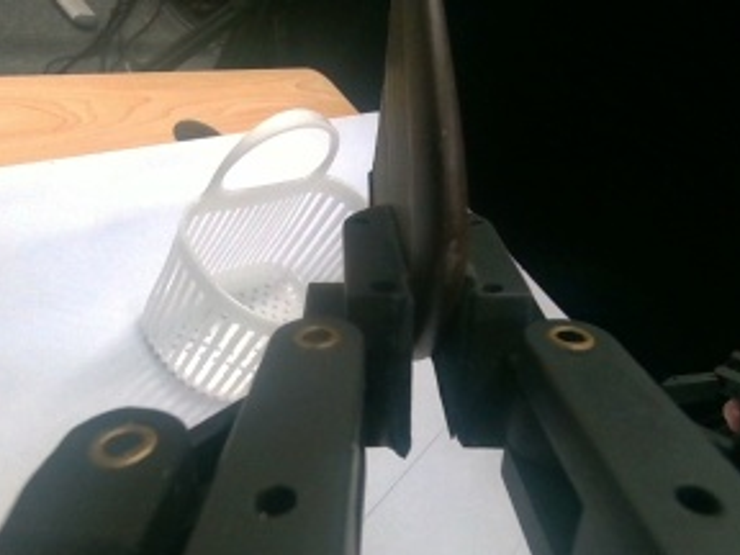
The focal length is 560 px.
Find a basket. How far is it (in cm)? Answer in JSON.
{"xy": [255, 247], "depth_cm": 35.9}
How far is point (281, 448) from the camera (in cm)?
6.1
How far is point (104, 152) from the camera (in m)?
0.385
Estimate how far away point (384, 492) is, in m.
0.350
